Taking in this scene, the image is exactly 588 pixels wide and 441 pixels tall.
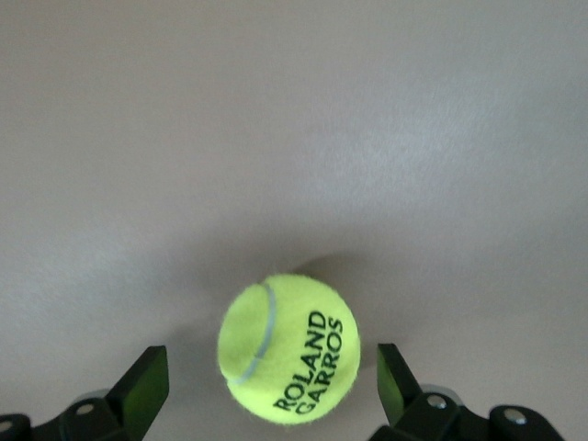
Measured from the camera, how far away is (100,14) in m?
0.208

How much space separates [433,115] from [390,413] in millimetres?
148

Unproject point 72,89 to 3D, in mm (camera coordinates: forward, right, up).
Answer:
(211, -134, 80)

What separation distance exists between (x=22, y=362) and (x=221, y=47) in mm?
229

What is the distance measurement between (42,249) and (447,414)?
0.234 metres

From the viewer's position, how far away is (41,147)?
8.45 inches

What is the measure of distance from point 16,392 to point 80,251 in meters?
0.101

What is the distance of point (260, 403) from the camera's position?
15.3 cm

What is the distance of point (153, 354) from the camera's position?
0.454 feet

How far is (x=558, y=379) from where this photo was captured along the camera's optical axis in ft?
0.623

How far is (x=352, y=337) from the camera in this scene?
16.6 centimetres

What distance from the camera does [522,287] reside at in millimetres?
190

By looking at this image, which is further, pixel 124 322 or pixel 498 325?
pixel 124 322

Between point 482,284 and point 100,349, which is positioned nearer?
point 482,284

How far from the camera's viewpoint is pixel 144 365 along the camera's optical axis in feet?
0.426

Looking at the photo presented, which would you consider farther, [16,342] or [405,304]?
[16,342]

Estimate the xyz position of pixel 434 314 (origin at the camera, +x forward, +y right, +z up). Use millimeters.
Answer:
(195, 76, -51)

